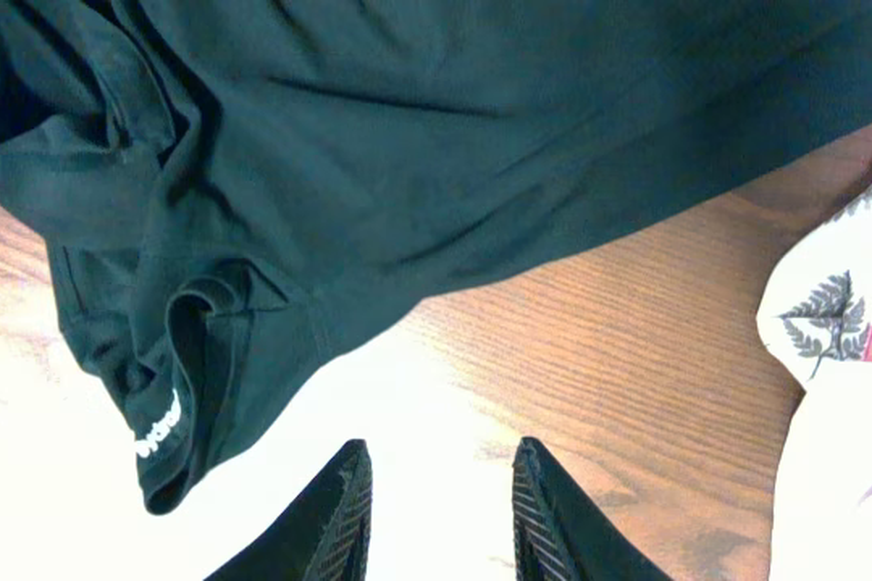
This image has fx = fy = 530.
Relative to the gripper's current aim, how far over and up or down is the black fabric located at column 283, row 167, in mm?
96 millimeters to the left and 8 millimeters up to line up with the black fabric located at column 283, row 167.
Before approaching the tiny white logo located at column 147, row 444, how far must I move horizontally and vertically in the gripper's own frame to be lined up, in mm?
In the tool frame, pointing the fingers straight at the tiny white logo located at column 147, row 444 calls for a shift of 170 millimeters to the left and 134 millimeters down.
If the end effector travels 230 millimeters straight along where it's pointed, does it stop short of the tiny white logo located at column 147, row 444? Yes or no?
no
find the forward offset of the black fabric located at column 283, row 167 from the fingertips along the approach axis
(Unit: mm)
238 millimeters more.
